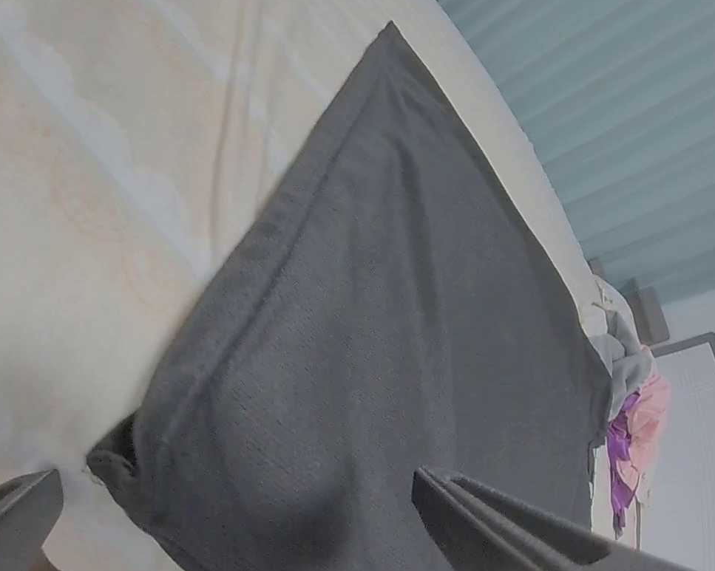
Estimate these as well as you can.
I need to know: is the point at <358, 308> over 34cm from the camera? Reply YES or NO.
NO.
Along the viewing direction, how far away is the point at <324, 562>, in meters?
0.113m.
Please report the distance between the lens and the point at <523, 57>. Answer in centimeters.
137.9cm.
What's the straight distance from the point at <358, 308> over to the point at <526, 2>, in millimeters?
1661mm.
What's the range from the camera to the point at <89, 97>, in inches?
3.7in.
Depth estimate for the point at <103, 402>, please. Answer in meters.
0.077m.
